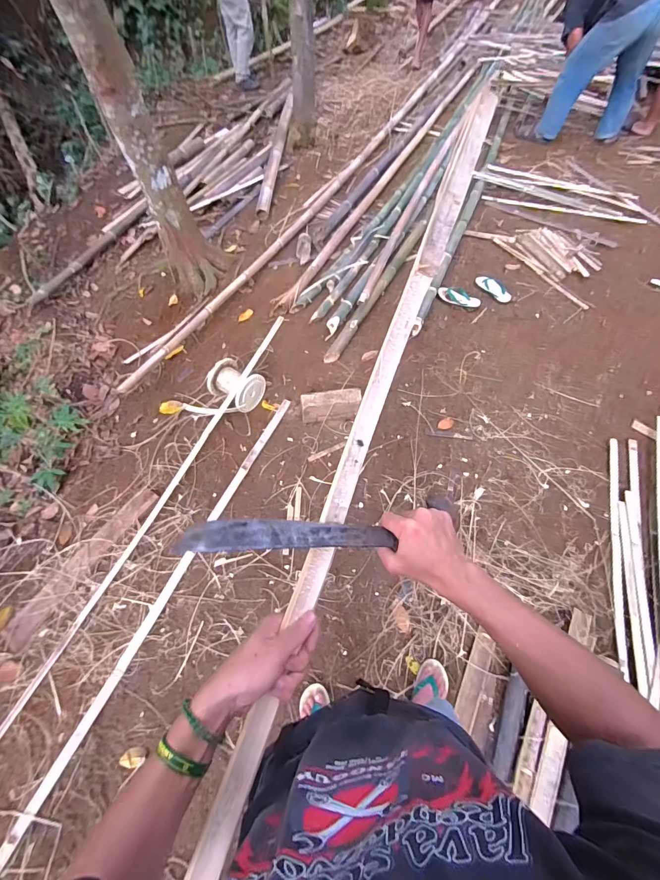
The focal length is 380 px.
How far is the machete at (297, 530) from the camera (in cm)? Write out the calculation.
Edge pixels: (175, 550), (455, 517)
True span: about 34.6 cm
Span in pixels = sqrt((455 - 175)^2 + (550 - 517)^2) = 282 px
Distance from the camera = focal length * true span / span in pixels = 380 * 34.6 / 282 = 46.6 cm
